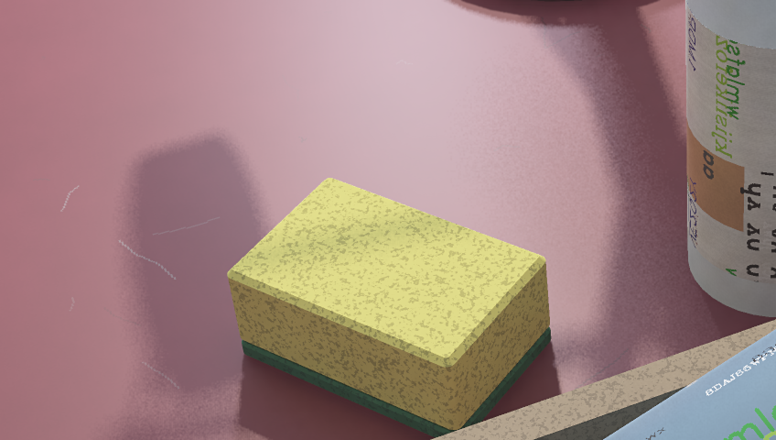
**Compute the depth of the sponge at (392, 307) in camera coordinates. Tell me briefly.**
0.622 meters.

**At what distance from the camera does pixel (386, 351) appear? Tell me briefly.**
Looks like 0.615 meters.

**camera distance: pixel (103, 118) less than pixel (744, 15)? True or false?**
False

